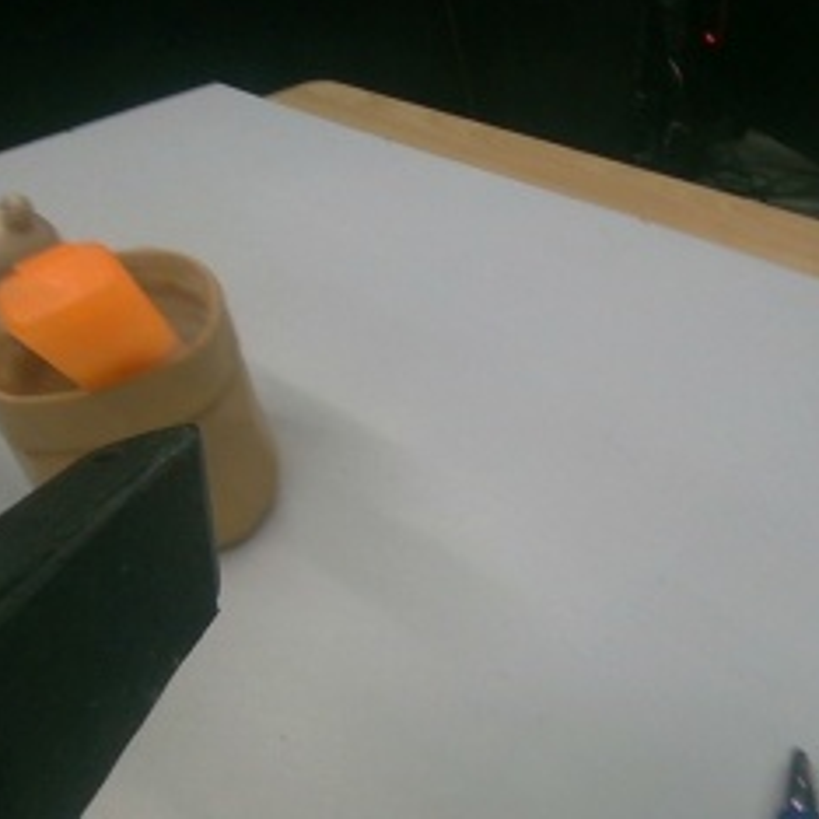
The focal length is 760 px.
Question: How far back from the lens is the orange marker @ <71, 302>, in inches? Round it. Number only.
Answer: 6

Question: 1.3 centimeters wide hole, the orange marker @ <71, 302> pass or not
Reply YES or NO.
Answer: NO

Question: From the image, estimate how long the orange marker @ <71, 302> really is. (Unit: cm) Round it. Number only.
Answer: 4

